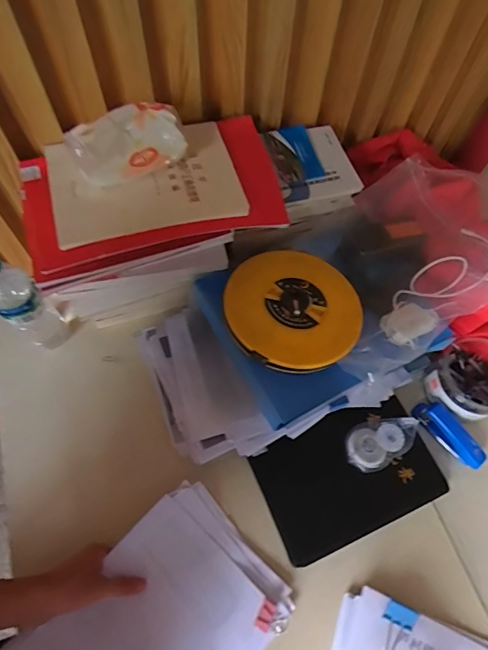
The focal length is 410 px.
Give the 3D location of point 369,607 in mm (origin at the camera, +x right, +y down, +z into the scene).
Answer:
(165, 372, 541)

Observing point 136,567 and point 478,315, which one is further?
point 478,315

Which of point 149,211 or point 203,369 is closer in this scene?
point 149,211

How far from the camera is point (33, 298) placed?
58.3 cm

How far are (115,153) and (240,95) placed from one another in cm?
22.5

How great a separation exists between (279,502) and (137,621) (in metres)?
0.237

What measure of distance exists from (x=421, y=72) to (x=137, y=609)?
0.914m

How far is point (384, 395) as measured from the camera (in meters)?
0.640

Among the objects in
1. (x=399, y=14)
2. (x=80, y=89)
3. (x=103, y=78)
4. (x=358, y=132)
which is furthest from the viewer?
(x=358, y=132)

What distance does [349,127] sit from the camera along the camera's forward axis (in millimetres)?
734

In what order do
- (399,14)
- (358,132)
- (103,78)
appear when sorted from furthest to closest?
1. (358,132)
2. (399,14)
3. (103,78)

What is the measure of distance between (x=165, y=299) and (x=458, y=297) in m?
0.460

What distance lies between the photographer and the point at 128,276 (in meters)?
0.565

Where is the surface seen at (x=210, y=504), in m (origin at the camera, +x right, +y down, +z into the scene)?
(-0.048, 0.256, 0.584)

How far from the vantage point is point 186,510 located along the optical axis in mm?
574

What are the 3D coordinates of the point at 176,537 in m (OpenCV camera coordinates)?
(-0.093, 0.292, 0.564)

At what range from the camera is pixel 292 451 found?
0.619 meters

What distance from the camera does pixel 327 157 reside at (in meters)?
0.650

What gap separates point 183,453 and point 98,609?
216 millimetres

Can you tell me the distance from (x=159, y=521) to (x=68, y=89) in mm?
674

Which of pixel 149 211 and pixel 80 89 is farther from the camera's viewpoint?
pixel 80 89

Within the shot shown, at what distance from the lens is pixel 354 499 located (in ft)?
1.945

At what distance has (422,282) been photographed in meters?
0.638
